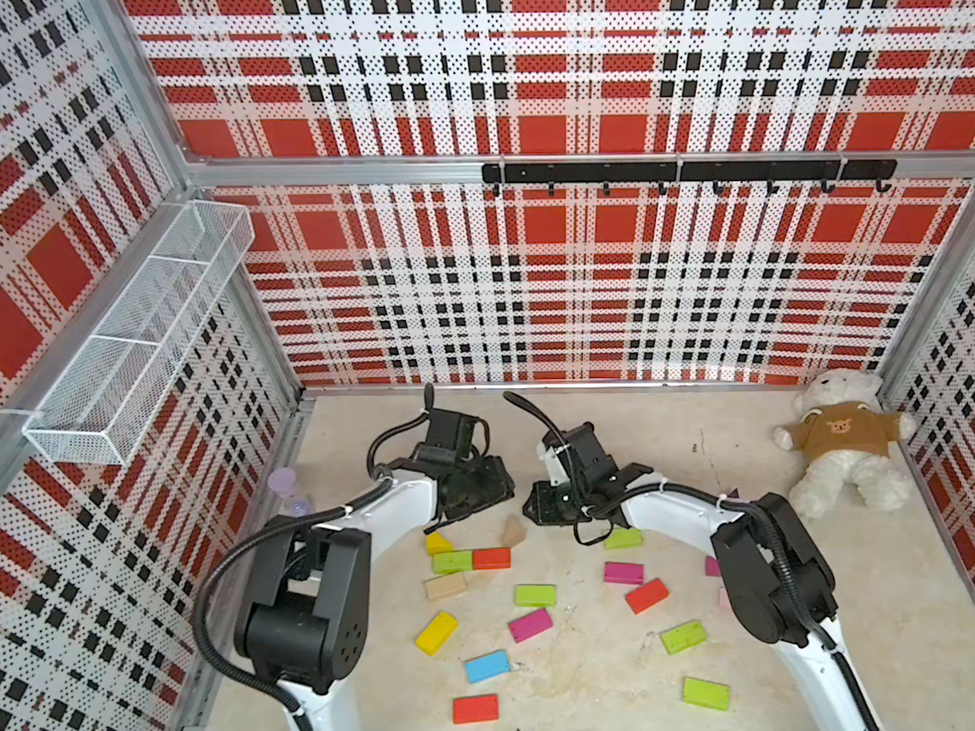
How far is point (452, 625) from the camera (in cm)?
91.6
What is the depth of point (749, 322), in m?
1.19
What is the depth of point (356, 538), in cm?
53.5
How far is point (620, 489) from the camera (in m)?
0.78
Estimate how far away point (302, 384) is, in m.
1.28
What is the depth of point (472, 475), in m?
0.87
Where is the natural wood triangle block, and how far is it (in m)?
(514, 530), 1.028 m
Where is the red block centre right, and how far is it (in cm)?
(644, 597), 95.3 cm
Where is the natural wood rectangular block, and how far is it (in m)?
(435, 586), 0.959 m
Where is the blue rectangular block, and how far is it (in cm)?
(484, 666), 88.7 cm
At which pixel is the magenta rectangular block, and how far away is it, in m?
(522, 629), 0.918 m
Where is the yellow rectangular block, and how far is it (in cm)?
(436, 631), 91.4 cm
